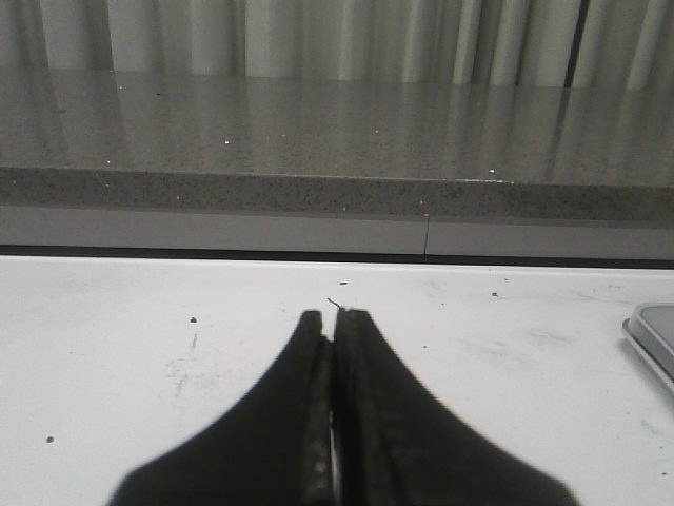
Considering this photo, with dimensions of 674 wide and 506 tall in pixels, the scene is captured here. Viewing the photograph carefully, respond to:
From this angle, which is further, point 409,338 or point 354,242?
point 354,242

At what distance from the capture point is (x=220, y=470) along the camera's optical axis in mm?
60

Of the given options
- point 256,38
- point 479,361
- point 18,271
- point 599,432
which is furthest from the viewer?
point 256,38

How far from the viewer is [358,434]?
78 mm

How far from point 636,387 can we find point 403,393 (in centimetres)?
37.9

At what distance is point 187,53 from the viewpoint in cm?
108.3

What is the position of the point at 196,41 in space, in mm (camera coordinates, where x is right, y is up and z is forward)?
(-286, 379, 1050)

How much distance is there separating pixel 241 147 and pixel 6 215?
0.806 ft

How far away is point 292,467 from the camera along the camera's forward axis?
0.201 ft

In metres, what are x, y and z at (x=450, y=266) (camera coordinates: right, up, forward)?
(0.119, -0.039, 0.546)

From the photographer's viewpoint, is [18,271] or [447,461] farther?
[18,271]

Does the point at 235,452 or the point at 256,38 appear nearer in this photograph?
the point at 235,452

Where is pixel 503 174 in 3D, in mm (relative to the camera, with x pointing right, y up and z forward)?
(170, 56, 529)

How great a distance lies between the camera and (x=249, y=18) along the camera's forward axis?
106.0 centimetres

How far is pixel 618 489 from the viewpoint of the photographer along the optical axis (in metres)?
0.302

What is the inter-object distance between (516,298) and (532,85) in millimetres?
741

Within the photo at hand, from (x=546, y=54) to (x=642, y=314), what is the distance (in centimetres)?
81.8

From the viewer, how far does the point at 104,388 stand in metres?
0.363

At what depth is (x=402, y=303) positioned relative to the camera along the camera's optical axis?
18.81 inches

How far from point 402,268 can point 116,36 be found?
848 mm

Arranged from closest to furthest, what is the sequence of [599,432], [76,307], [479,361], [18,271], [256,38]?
[599,432], [479,361], [76,307], [18,271], [256,38]

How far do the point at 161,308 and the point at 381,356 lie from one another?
0.400 m

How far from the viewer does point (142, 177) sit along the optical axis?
1.657 feet
